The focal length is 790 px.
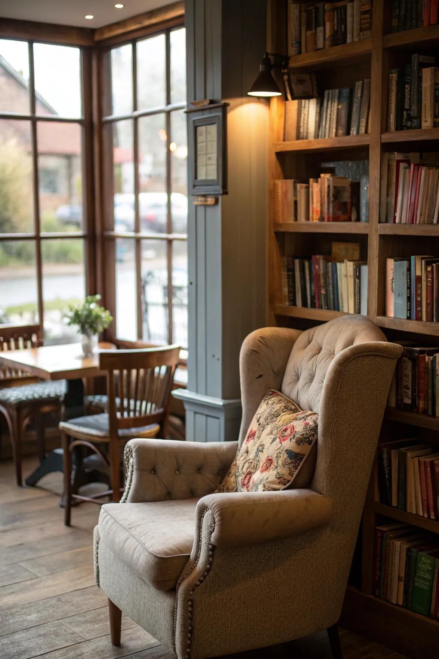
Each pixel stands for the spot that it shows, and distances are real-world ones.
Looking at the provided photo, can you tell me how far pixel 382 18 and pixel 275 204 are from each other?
0.89 meters

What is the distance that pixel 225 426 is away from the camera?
3.40 metres

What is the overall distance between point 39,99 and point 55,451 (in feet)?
7.49

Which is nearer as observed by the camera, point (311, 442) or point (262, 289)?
point (311, 442)

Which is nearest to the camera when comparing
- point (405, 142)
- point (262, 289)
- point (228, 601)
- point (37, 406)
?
point (228, 601)

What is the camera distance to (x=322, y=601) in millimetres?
2611

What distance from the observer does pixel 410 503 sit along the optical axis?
112 inches

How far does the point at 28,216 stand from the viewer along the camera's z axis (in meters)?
5.23

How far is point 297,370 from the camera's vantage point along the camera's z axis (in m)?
3.03

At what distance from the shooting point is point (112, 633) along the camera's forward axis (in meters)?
2.88

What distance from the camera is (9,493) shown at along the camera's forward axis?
450cm

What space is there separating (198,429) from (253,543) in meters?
1.18

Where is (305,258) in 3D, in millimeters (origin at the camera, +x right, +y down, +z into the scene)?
(377, -308, 3467)

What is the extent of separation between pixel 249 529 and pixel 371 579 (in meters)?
0.87

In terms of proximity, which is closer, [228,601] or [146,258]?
[228,601]

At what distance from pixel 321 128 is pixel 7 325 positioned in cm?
266

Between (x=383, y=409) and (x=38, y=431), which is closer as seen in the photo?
(x=383, y=409)

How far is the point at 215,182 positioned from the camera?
3.32 metres

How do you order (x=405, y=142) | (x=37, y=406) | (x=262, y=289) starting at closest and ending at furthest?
(x=405, y=142) → (x=262, y=289) → (x=37, y=406)

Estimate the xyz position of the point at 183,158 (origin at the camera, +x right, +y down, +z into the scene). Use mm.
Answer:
(-211, -1007, 4676)

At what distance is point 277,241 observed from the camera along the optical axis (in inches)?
137

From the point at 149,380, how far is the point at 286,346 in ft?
3.40

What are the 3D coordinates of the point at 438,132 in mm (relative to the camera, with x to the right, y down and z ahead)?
(739, -665, 2680)
